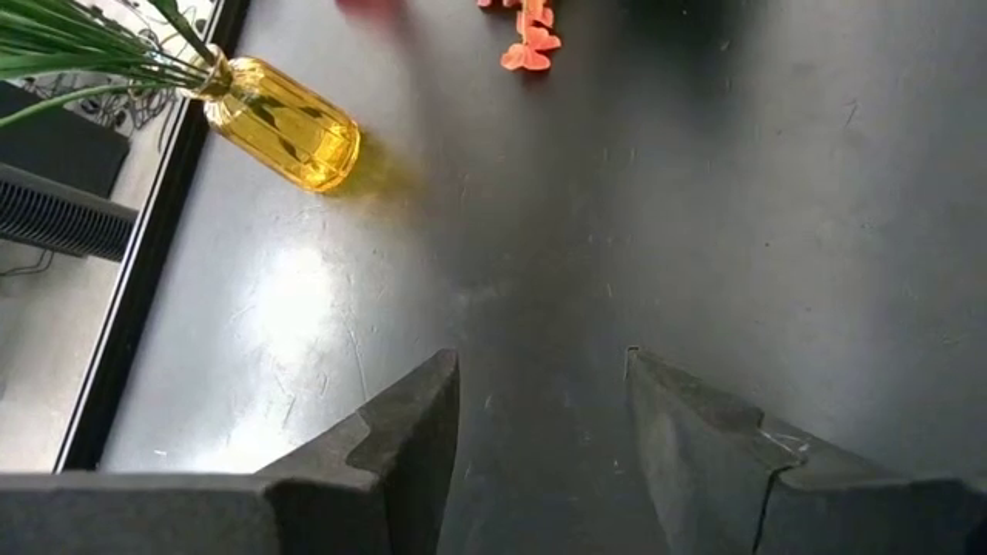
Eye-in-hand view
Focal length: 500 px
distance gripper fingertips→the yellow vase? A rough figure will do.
0.29 m.

